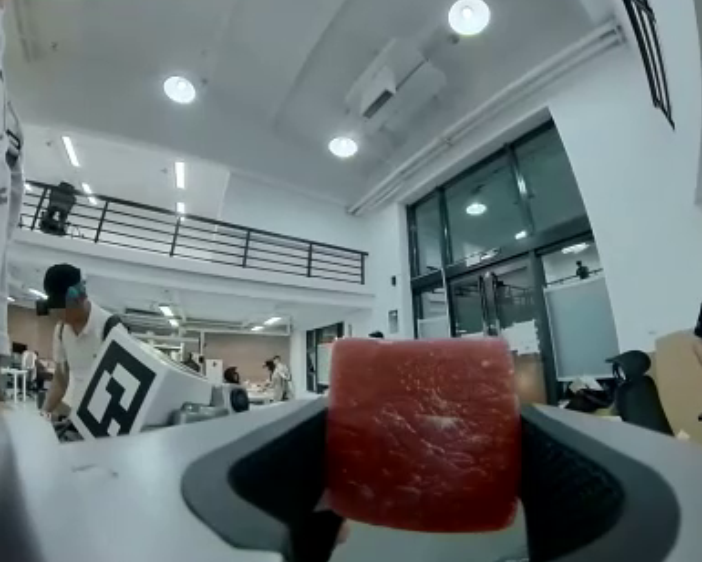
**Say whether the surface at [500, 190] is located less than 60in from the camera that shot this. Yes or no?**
No.

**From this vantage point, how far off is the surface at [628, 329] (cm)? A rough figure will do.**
About 191cm.

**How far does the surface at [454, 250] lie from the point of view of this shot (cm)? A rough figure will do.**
About 484cm.

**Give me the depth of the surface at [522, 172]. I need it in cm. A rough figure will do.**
About 367cm.

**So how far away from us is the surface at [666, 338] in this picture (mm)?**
About 1514mm.

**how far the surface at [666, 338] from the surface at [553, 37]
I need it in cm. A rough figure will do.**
About 451cm.

